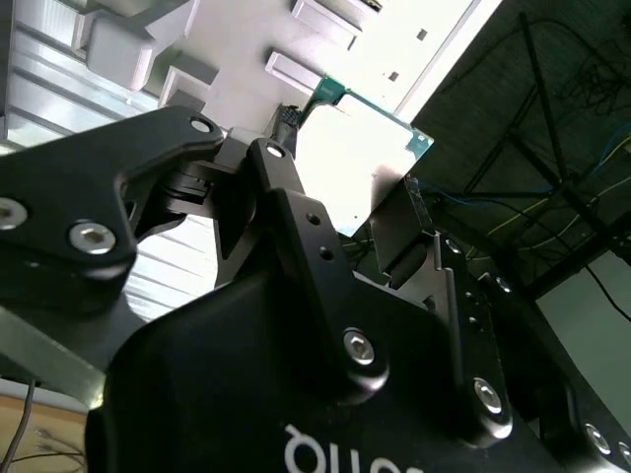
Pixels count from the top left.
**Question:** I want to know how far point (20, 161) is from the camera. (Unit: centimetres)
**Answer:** 6.8

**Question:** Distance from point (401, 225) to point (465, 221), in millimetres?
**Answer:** 1399

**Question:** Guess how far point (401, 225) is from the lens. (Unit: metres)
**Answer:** 0.146

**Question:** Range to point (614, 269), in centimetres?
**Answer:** 112.5

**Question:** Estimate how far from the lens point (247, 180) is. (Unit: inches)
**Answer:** 4.2

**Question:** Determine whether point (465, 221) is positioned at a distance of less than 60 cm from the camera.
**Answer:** nope

